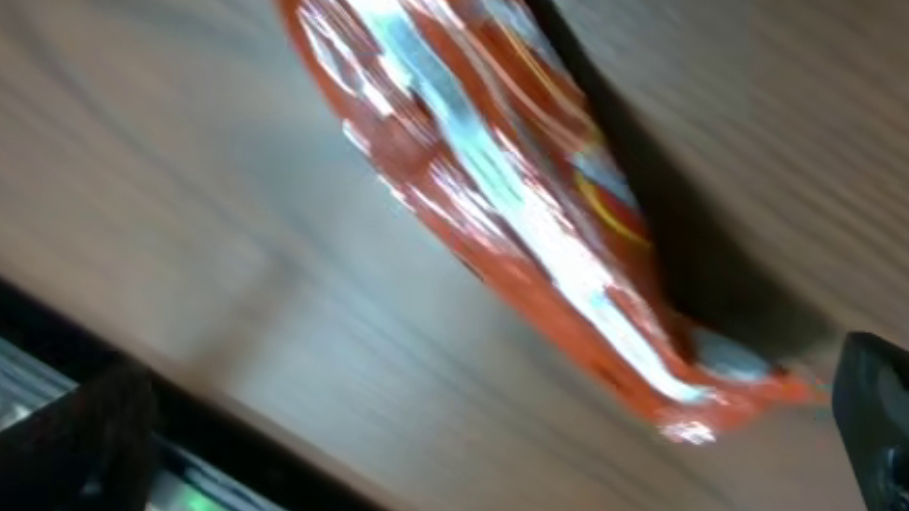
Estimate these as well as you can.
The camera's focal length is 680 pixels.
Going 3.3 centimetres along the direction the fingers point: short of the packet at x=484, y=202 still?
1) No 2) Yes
2)
